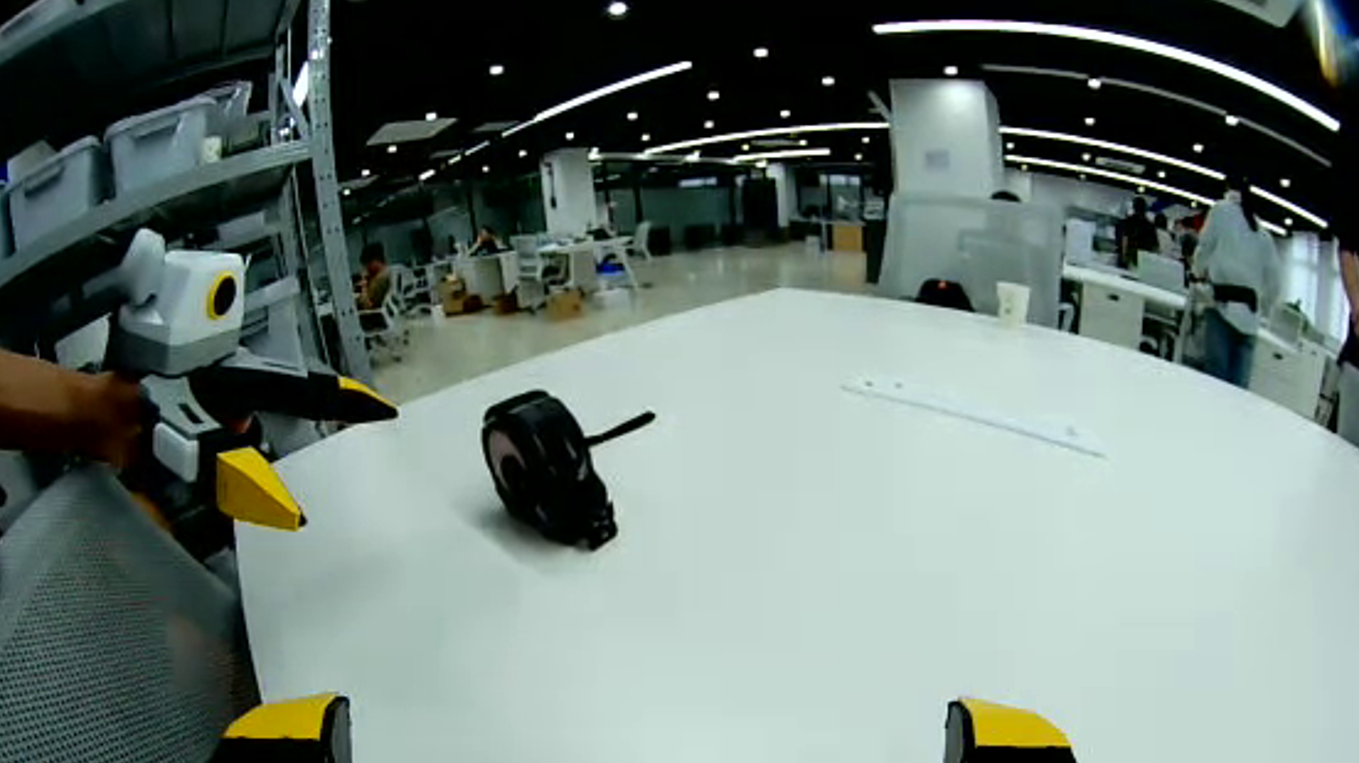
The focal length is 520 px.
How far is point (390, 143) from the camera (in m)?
4.500
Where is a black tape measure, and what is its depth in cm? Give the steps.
Position in the image: (535, 449)
Endpoints: (547, 535), (570, 411)
Size in pixels = √((570 - 547)² + (535 - 411)²) = 126 px
Physical size ≈ 7.9 cm
Distance from the camera = focal length · physical size / size in pixels = 520 · 7.9 / 126 = 32.6 cm
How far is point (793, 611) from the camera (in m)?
0.250
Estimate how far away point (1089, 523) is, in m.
0.269
